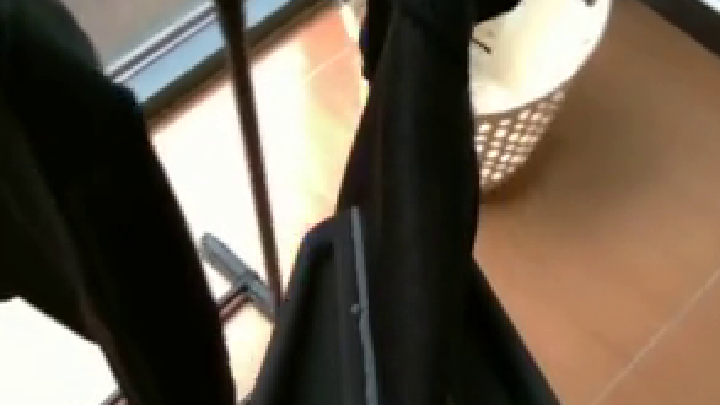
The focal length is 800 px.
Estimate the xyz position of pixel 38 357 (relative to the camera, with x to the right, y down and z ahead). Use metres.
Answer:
(-0.562, 0.270, 1.341)

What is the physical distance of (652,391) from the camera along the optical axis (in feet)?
4.434

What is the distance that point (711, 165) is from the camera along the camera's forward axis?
1.585 meters

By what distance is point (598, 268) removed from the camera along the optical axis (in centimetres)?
146.4

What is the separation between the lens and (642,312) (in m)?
1.425

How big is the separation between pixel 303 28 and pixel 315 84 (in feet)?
0.504

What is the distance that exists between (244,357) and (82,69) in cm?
103.4

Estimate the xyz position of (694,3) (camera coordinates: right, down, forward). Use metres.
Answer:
(0.660, -0.391, 1.644)

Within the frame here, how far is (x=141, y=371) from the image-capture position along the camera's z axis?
0.505m

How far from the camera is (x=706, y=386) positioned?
4.454 feet

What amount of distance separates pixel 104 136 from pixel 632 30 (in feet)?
5.138

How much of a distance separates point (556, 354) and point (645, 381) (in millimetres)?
154

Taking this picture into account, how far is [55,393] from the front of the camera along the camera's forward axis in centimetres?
130.9

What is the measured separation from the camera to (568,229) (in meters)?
1.503

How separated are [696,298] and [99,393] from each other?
41.93 inches

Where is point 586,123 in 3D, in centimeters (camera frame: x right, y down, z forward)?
(44.7, -15.3, 162.6)

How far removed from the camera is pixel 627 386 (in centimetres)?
135.3
